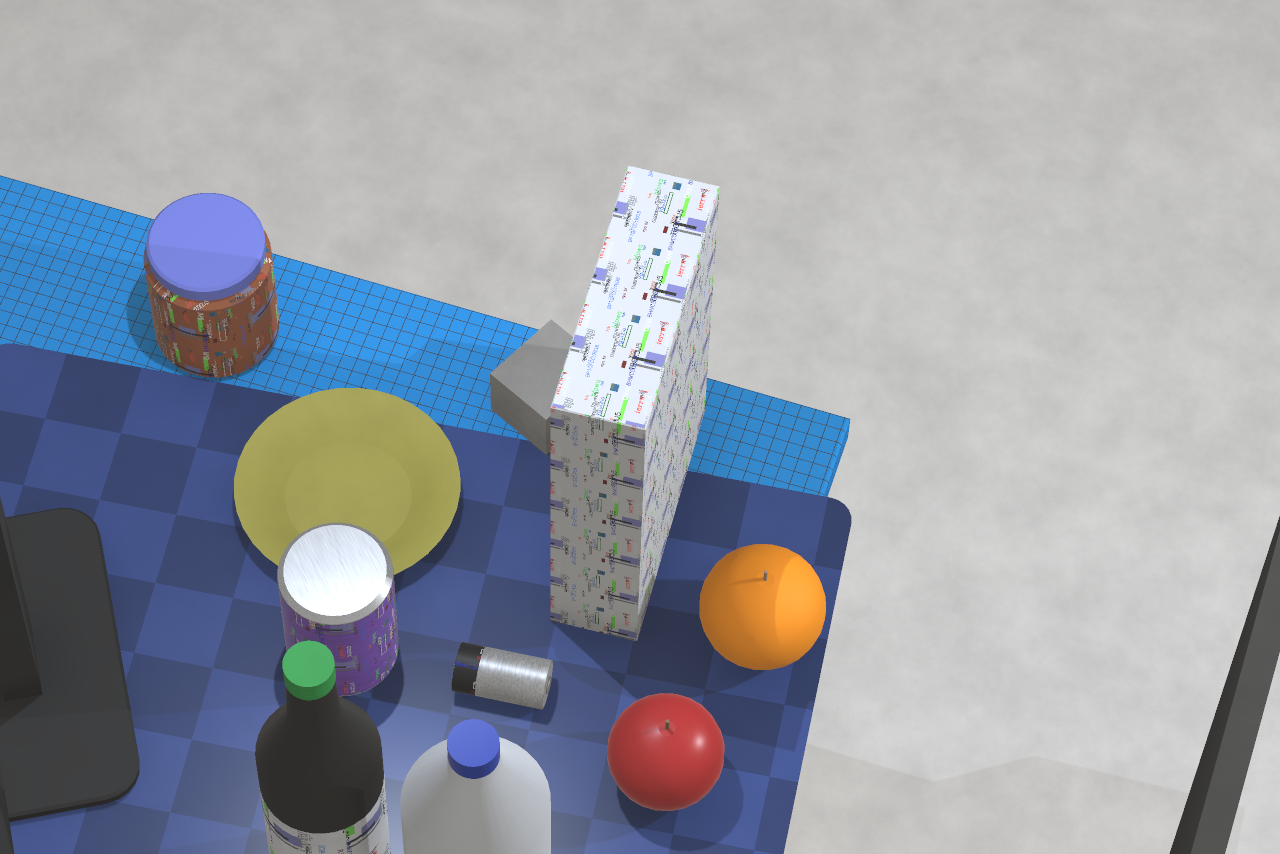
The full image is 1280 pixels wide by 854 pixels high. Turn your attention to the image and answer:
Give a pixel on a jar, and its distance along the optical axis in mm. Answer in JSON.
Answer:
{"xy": [211, 285], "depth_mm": 2631}

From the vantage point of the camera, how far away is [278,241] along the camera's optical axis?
373.1 cm

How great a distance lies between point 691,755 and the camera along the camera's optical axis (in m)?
2.516

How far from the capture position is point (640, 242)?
2.456 m

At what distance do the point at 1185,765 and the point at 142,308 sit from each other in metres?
1.158

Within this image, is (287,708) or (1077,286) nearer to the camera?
(287,708)

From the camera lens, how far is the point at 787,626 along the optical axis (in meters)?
2.564

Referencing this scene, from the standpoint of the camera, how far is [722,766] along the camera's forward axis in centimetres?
254.7

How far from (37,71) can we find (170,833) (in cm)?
143.6

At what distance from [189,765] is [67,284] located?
38.4cm

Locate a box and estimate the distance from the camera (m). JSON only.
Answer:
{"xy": [631, 402], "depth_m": 2.398}

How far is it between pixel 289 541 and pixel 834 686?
0.958 metres

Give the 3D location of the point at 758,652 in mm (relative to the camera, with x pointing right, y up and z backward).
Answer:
(77, -146, -2570)

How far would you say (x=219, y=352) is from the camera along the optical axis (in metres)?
2.691

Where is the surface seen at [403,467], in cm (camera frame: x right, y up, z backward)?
(-16.1, -2.7, -268.7)

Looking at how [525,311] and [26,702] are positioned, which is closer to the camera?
[26,702]

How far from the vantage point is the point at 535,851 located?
2310 millimetres

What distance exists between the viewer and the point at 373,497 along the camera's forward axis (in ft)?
8.778

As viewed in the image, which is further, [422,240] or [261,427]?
[422,240]
